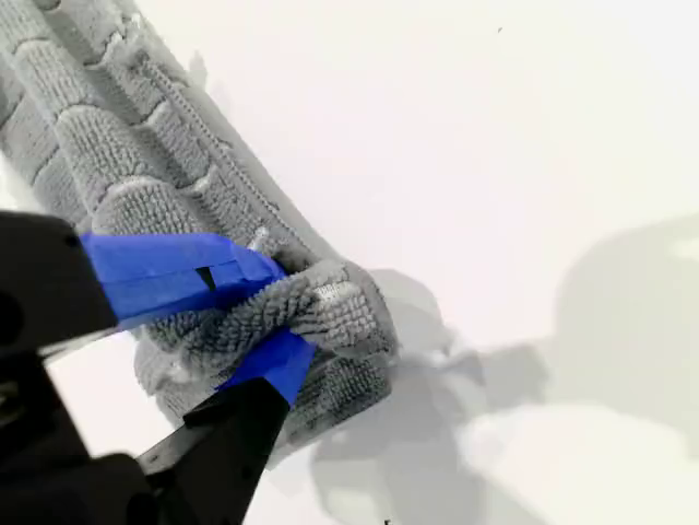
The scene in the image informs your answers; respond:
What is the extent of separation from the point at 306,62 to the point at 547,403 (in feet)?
0.418

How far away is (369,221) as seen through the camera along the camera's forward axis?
159 mm

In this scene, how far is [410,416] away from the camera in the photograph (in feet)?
0.539

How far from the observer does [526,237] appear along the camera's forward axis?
14.0 cm

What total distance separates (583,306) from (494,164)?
0.047 m

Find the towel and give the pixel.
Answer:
(121,121)

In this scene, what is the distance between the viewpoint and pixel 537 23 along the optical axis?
4.96 inches

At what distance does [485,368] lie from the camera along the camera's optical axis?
152 mm

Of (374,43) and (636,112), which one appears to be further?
(374,43)

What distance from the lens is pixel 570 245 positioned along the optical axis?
0.444 ft

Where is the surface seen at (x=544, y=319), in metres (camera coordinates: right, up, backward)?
(0.055, -0.017, -0.143)

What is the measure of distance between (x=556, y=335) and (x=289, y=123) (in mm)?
106

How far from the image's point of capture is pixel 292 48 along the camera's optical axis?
157 millimetres

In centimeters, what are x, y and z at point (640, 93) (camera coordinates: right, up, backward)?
(7.0, 4.1, -12.0)

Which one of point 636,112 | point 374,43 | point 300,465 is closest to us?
point 636,112

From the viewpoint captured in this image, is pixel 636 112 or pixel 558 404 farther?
pixel 558 404

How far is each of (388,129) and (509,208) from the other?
43 mm

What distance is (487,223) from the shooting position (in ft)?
0.472
